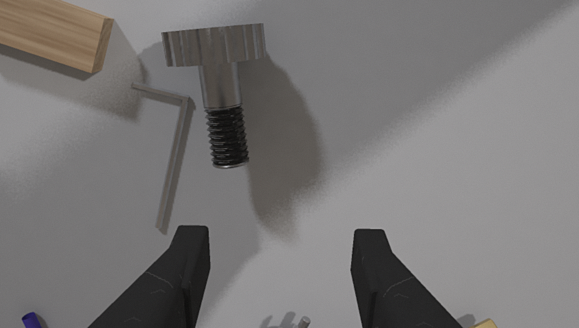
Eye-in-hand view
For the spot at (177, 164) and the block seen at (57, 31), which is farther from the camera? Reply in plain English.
I'd go with the spot at (177, 164).
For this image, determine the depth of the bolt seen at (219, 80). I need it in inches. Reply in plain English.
6.5 inches or so.
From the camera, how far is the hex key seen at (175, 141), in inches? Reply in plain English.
Somewhere near 7.7 inches.
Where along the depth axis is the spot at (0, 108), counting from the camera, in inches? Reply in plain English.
Roughly 7.4 inches from the viewpoint.
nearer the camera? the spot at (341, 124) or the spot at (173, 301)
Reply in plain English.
It looks like the spot at (173, 301) is nearer.
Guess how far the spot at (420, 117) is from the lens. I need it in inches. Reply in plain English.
Maybe 8.1 inches.
